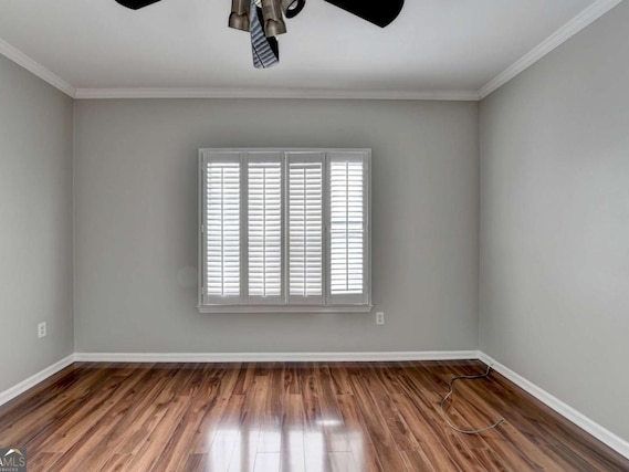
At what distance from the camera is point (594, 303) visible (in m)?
2.28

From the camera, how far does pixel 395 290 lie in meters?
3.52

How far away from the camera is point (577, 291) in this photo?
240cm

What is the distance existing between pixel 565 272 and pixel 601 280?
29 cm

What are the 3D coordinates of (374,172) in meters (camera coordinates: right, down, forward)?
(0.57, -0.60, 3.49)

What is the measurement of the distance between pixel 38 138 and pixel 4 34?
0.76 meters

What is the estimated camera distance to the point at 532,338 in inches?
111

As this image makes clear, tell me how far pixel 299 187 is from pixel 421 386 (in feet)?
6.45

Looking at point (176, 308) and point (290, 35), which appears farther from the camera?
point (176, 308)

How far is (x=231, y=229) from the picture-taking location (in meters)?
3.29

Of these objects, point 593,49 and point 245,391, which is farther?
point 245,391

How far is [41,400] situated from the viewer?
264 cm

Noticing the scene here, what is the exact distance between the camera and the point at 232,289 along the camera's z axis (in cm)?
330

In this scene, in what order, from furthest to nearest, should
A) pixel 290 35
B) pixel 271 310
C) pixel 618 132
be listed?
pixel 271 310, pixel 290 35, pixel 618 132

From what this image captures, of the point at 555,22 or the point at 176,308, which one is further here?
the point at 176,308

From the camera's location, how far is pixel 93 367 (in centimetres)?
330

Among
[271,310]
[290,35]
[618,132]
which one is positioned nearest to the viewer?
[618,132]

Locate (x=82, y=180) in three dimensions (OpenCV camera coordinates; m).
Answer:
(-2.19, -0.52, 3.40)

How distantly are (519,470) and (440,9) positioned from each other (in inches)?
105

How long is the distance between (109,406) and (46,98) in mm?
2545

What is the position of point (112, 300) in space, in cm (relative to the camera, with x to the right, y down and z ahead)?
(-192, 61, 342)

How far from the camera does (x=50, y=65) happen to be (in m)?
2.92

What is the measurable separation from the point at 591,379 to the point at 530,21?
2.31m
